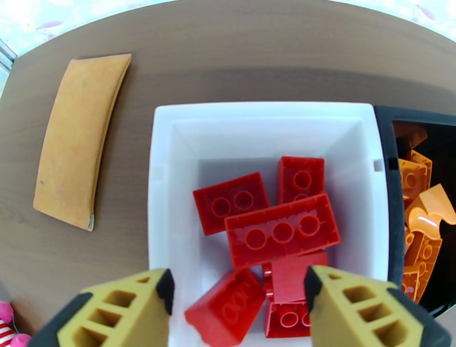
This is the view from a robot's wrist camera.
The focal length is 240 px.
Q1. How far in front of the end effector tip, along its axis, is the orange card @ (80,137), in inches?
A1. 4.6 inches

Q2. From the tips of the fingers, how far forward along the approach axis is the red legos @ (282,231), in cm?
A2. 3.9 centimeters

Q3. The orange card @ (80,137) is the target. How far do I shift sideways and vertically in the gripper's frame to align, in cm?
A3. left 14.1 centimeters; up 2.4 centimeters

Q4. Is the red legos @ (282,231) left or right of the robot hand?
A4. right

